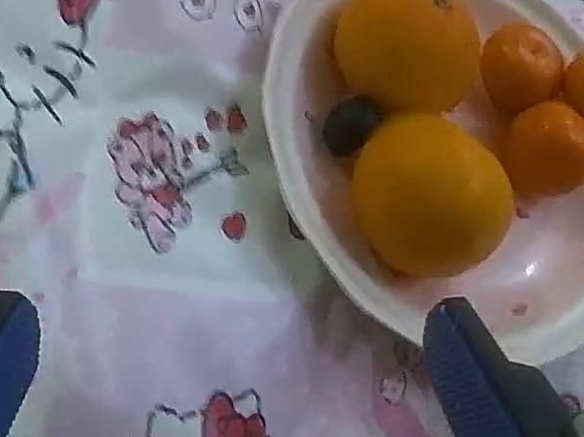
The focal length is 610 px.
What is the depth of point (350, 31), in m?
0.235
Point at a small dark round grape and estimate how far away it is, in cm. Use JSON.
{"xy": [354, 119], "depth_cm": 23.2}
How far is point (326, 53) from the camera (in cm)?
25.0
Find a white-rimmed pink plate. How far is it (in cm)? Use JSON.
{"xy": [561, 270], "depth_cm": 24.1}
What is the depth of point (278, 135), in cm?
21.6
